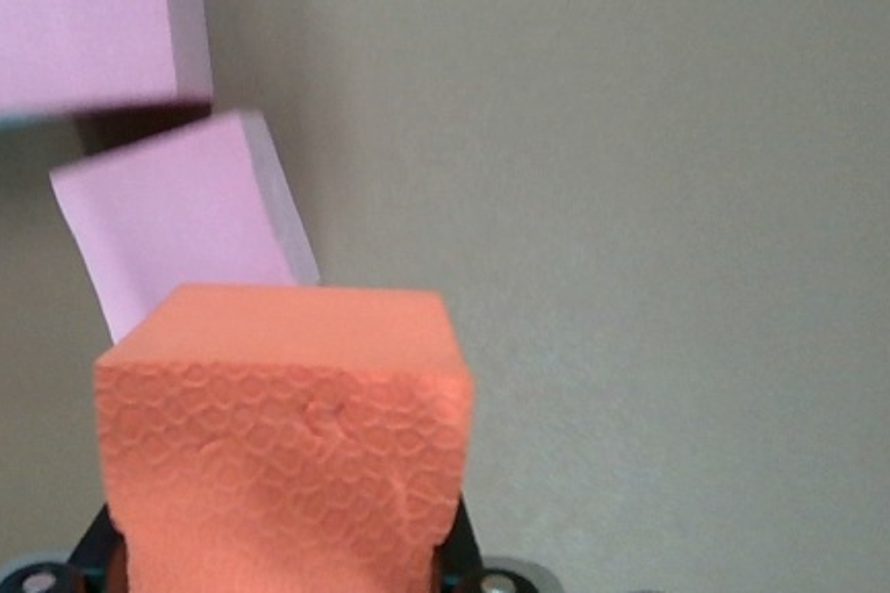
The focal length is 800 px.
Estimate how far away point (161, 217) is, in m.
0.23
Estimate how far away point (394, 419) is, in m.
0.12
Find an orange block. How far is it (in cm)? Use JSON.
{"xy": [285, 425], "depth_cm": 12.3}
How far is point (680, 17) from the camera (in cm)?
27.5
